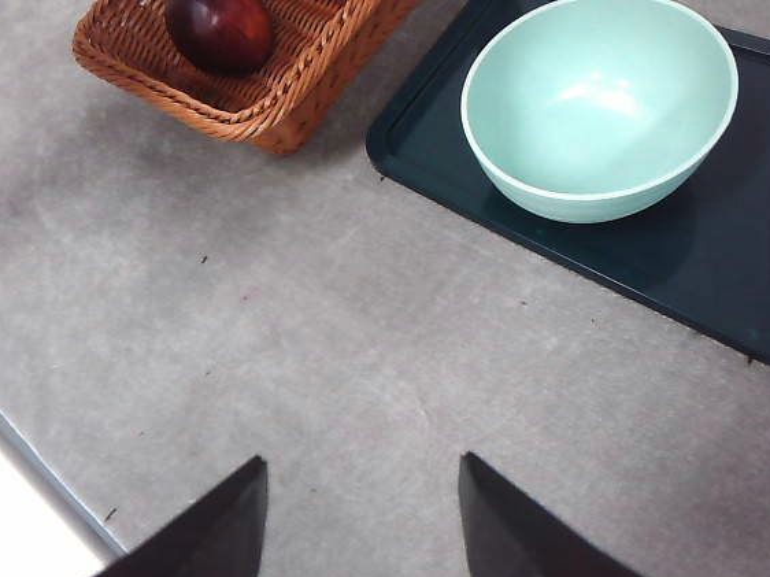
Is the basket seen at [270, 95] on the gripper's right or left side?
left
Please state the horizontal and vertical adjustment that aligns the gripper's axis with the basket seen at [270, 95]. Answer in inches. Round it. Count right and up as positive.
(-2, 3)
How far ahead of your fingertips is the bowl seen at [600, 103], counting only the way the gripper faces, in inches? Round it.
10
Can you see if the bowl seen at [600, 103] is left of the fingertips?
No
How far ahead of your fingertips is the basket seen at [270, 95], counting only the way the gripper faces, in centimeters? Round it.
26
